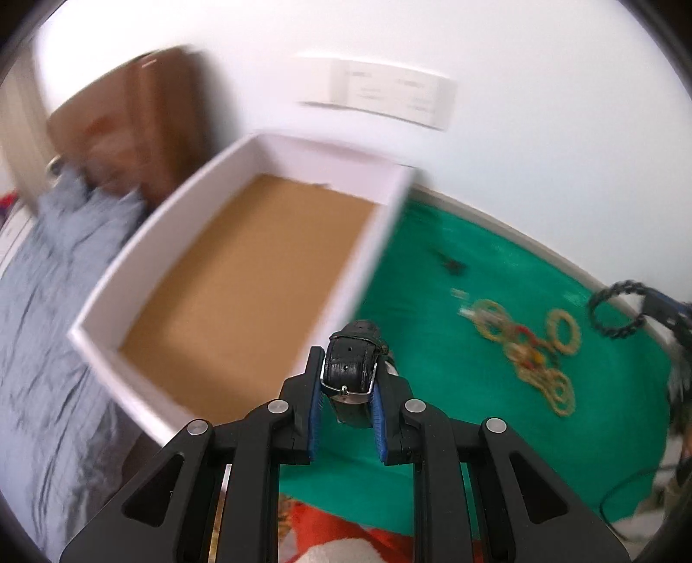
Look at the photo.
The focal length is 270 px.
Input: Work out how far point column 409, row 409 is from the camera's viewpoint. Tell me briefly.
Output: Point column 409, row 409 is at a depth of 0.072 m.
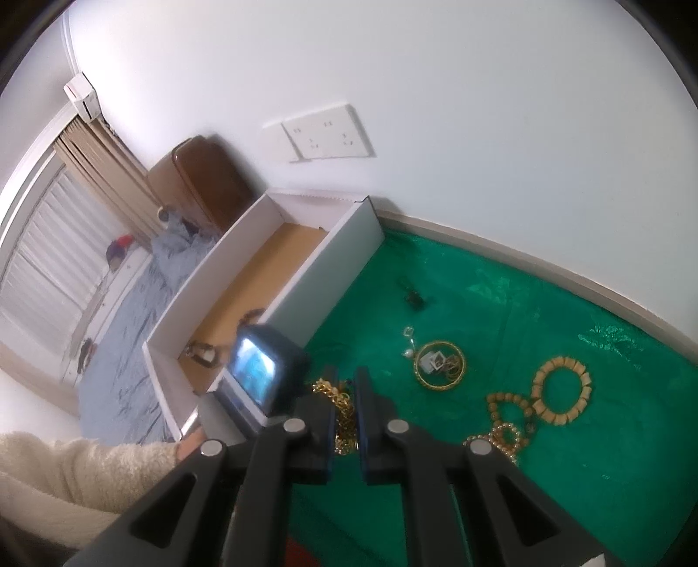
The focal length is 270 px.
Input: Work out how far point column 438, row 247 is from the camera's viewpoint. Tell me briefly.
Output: Point column 438, row 247 is at a depth of 0.394 m.
